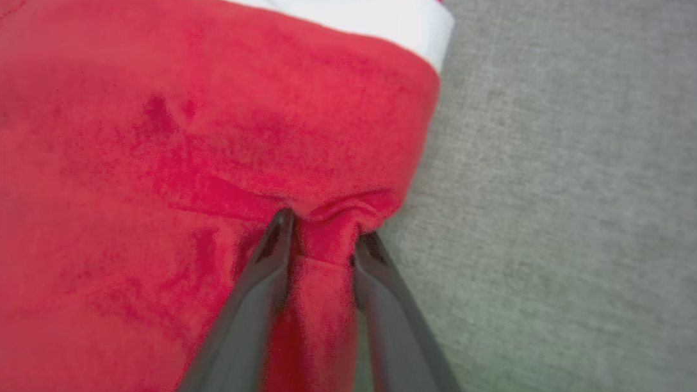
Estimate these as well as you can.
Prompt: How far is the spot at pixel 601,200 from where the picture was taken (cm)?
Response: About 8.8 centimeters.

Prompt: How far apart, point to point, are the spot at pixel 601,200 and the spot at pixel 645,7 (cm)?
Response: About 6.9 centimeters.

Prompt: From where this photo was taken, how far away is the spot at pixel 645,7 (cm)?
Response: About 10.2 centimeters.

Prompt: Is the camera more than 15 centimeters away from the spot at pixel 608,300?
Response: No.

Prompt: What is the depth value of the spot at pixel 303,251 (cm)?
Response: About 9.0 centimeters.

Prompt: I'd like the distance from the camera to the spot at pixel 223,192. [cm]
Response: About 9.7 centimeters.

